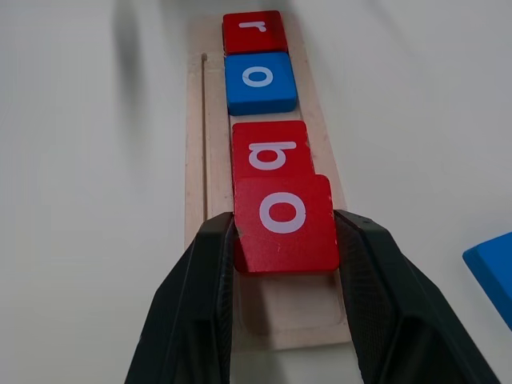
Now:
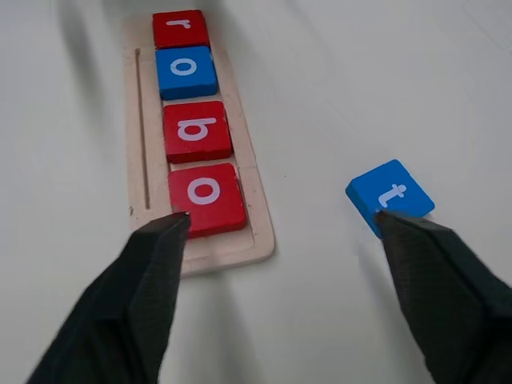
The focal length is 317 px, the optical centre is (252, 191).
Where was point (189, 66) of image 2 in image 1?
[264, 75]
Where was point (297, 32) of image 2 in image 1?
[391, 38]
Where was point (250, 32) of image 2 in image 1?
[334, 37]
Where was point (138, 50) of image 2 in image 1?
[204, 55]
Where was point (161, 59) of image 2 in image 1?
[231, 67]
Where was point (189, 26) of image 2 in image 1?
[264, 28]
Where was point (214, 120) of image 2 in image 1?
[294, 145]
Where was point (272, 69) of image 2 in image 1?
[362, 82]
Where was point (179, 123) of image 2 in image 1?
[251, 146]
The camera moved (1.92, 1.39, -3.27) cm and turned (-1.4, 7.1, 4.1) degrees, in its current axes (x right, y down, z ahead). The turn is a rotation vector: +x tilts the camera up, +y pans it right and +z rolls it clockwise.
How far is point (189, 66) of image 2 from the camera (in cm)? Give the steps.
Same point in image 1: (264, 75)
Lens distortion: small
Corrected for the turn = (264, 75) rotated by (1.4, -7.1, -4.1) degrees = (216, 66)
Shift in x = 216 − 189 = 27 px
Pixels from centre = 216 − 252 = -36 px
Depth = (focal length × move right − pixels from centre × move ahead) ÷ shift = (317 × 1.92 − (-36) × (-3.27)) ÷ 27 = (608.64 − 117.72) ÷ 27 = 490.92 ÷ 27 = 18.2 cm
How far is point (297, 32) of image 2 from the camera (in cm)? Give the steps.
Same point in image 1: (391, 38)
Lens distortion: small
Corrected for the turn = (391, 38) rotated by (1.4, -7.1, -4.1) degrees = (337, 27)
Shift in x = 337 − 297 = 40 px
Pixels from centre = 337 − 252 = 85 px
Depth = (focal length × move right − pixels from centre × move ahead) ÷ shift = (317 × 1.92 − 85 × (-3.27)) ÷ 40 = (608.64 − (-277.95)) ÷ 40 = 886.59 ÷ 40 = 22.2 cm
